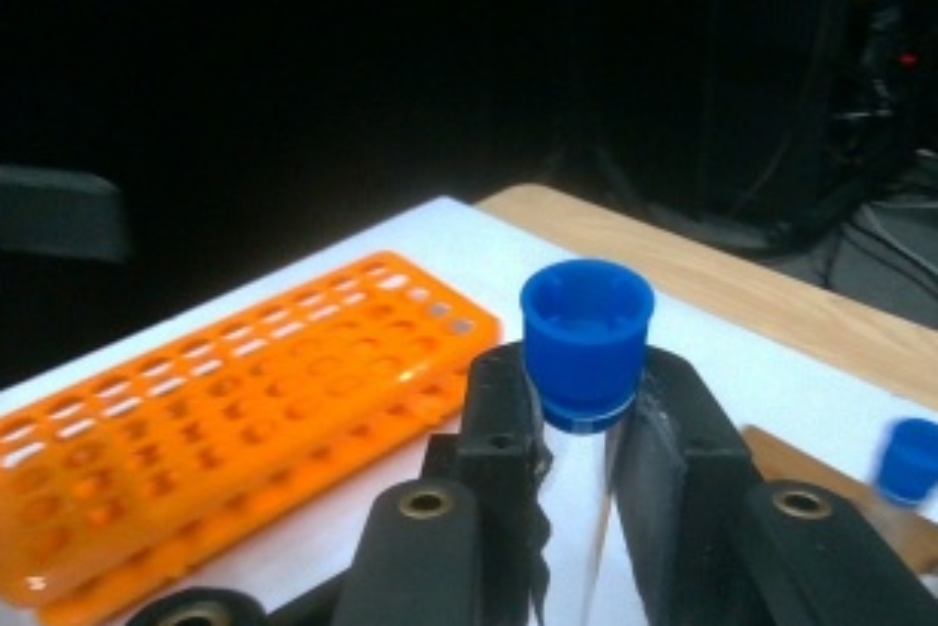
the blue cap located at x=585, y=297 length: 0.8 inches
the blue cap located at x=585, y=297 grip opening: 0.5 inches
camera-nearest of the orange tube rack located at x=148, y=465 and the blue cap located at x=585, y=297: The blue cap
